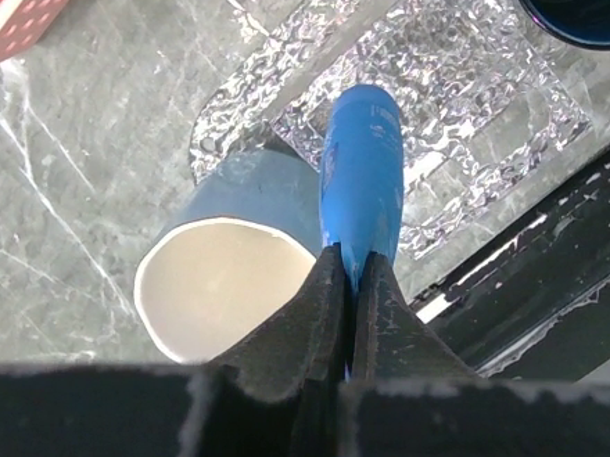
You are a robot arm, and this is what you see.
(1) please estimate depth for the pale cup seen at [216, 287]
Measure in cm. Digits only.
Solution: 30.3
(2) please estimate depth for the toothpaste seen at [362, 169]
Measure in cm. Digits only.
Solution: 17.4
(3) please estimate depth for the tray seen at [480, 79]
Measure in cm. Digits only.
Solution: 31.3
(4) please estimate depth for the point at [275, 74]
Measure in cm. Digits only.
Solution: 32.5
(5) please estimate depth for the point at [229, 359]
Measure in cm. Digits only.
Solution: 8.5
(6) please estimate depth for the point at [595, 240]
Measure in cm. Digits only.
Solution: 34.9
(7) How far from the camera would you say the point at [558, 234] is, in cm? Digits only.
Solution: 35.0
(8) Find the distance between the point at [259, 209] and the camera. Measure in cm. Digits only.
Solution: 24.8
